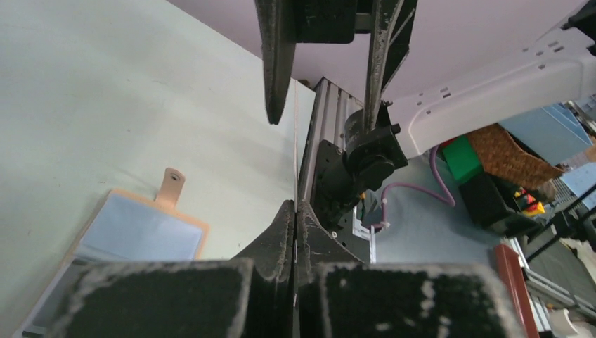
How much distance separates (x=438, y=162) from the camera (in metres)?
0.737

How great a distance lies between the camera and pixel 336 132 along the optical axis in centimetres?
57.9

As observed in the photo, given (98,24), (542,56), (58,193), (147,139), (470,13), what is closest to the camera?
(58,193)

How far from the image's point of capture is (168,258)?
28.4 centimetres

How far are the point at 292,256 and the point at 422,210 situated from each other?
557 millimetres

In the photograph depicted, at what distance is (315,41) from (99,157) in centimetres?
25.8

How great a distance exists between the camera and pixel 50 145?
29.4 centimetres

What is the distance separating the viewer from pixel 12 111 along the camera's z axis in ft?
0.963

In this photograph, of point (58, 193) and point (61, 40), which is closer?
point (58, 193)

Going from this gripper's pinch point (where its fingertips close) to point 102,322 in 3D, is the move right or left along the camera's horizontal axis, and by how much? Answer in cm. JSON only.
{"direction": "left", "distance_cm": 1.8}

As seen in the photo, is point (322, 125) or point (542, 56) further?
point (322, 125)

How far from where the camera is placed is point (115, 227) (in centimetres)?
27.4

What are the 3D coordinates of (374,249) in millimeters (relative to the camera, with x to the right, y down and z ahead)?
(113, 119, 450)

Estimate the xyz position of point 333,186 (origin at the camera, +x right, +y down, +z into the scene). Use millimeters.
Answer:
(48, 24, 431)

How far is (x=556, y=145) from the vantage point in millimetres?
603

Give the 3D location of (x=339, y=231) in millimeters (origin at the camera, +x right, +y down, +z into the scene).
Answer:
(57, 86, 425)

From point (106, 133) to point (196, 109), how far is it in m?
0.123

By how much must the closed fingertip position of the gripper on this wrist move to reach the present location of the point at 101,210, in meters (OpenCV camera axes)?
(-0.181, 0.019, 0.127)

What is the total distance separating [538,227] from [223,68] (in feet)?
2.400

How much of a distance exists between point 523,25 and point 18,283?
0.787 metres

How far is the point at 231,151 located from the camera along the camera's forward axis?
41.5 centimetres

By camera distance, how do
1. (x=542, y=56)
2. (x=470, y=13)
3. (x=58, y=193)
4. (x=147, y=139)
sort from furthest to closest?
(x=470, y=13) → (x=147, y=139) → (x=542, y=56) → (x=58, y=193)

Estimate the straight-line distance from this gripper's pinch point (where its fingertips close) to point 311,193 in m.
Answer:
0.293

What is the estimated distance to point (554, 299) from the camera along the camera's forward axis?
0.629 metres

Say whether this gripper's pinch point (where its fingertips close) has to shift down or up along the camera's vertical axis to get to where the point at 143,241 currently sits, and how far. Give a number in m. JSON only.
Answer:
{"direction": "down", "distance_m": 0.049}

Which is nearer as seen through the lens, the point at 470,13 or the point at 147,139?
the point at 147,139

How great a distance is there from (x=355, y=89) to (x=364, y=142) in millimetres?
372
